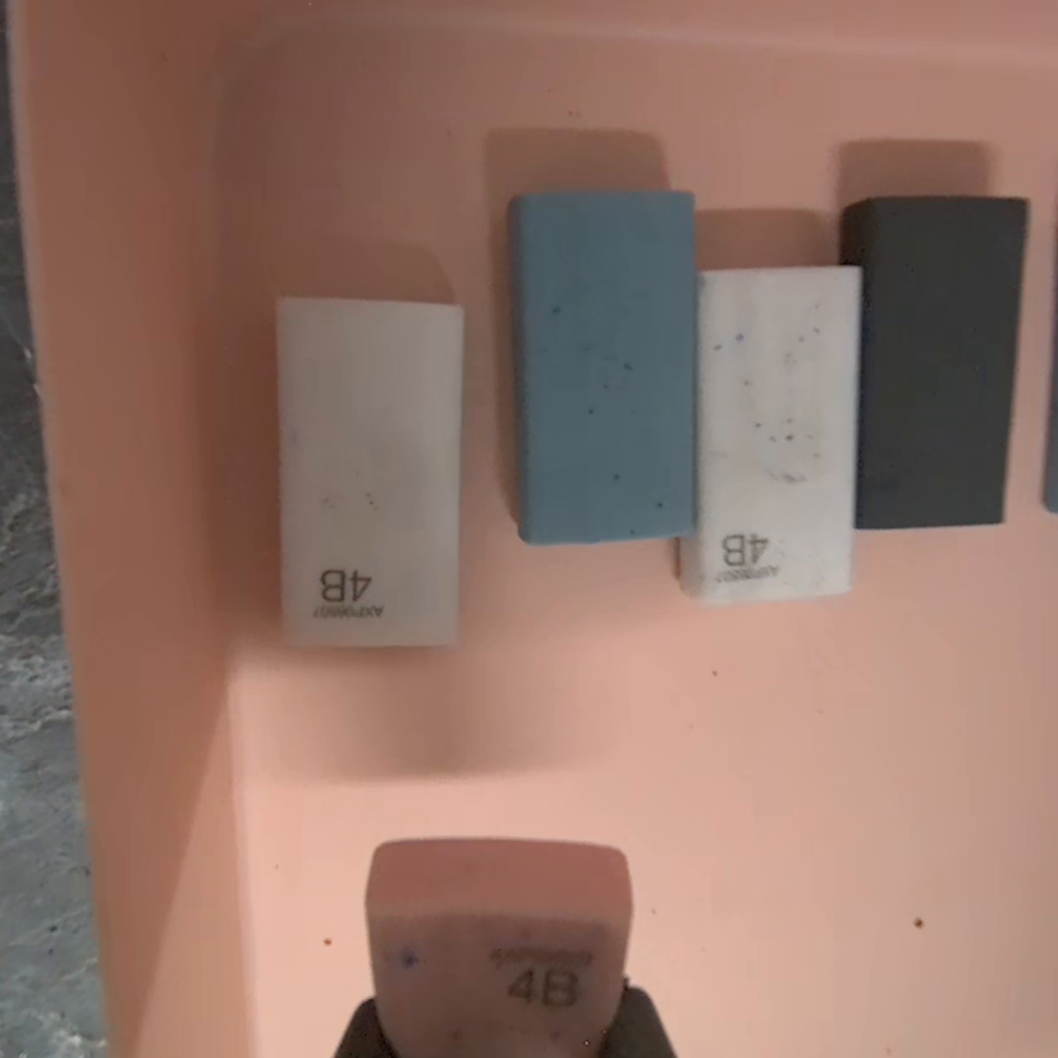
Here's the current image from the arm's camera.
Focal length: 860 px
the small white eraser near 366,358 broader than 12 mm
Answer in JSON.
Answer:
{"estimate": true}
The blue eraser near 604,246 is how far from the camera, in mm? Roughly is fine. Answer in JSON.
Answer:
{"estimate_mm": 112}
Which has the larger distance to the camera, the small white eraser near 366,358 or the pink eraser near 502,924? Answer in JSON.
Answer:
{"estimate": "small white eraser"}
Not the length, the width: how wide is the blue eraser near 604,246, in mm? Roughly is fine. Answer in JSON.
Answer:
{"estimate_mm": 24}
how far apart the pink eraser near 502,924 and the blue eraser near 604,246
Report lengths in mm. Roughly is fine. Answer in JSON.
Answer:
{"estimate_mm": 78}
